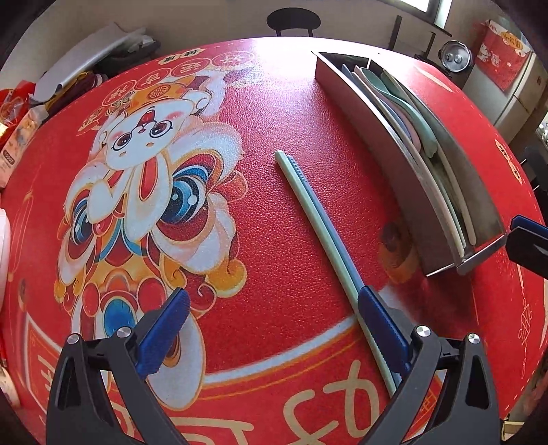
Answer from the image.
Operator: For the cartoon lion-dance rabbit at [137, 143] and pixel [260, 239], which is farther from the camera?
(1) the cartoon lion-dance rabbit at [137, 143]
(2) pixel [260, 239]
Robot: (1)
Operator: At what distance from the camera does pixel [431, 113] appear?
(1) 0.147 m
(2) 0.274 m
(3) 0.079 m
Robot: (1)
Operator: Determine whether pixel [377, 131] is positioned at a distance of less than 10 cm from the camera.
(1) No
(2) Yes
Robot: (1)
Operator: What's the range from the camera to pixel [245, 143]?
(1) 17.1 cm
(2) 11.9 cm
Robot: (1)
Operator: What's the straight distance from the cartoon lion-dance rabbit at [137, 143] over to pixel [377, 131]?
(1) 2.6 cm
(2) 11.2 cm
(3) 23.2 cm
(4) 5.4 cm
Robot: (3)
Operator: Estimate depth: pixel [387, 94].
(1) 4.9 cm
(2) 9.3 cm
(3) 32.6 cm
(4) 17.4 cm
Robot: (4)
